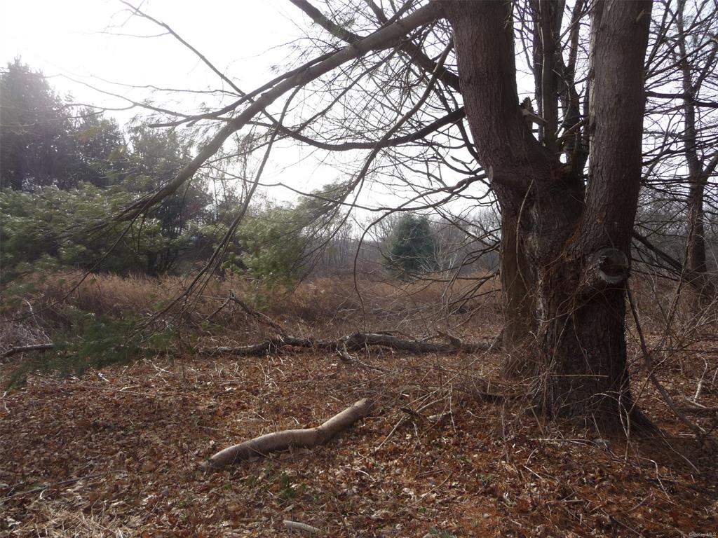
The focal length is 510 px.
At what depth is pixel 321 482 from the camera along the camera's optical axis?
3.90 meters

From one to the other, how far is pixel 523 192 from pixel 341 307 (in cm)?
663

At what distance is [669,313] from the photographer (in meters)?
3.73

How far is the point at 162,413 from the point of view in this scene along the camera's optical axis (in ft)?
17.8

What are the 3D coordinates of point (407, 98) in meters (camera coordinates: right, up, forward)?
(0.55, 1.94, 5.78)

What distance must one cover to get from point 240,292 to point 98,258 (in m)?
4.18

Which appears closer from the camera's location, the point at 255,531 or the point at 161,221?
the point at 255,531

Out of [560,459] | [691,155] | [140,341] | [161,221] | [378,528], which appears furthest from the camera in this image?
[161,221]

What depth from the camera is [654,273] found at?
17.5 ft

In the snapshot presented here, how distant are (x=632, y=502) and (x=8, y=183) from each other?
51.7ft

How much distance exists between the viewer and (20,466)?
4293 mm

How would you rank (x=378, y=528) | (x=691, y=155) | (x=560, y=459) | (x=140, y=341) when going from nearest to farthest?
(x=378, y=528)
(x=560, y=459)
(x=140, y=341)
(x=691, y=155)

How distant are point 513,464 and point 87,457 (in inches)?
142

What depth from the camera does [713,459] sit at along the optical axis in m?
3.77

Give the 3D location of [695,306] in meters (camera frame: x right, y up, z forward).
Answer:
(2.98, -0.33, 4.52)

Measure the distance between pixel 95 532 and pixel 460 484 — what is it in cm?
248

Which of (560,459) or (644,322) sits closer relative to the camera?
(560,459)

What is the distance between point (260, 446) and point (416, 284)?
4.32 meters

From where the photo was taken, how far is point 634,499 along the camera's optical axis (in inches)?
132

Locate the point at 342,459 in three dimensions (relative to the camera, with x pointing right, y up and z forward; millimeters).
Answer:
(-139, -1601, 4289)

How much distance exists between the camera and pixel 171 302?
522 centimetres

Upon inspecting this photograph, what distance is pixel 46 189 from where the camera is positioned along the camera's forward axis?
1093 centimetres

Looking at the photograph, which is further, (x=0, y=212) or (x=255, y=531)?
(x=0, y=212)
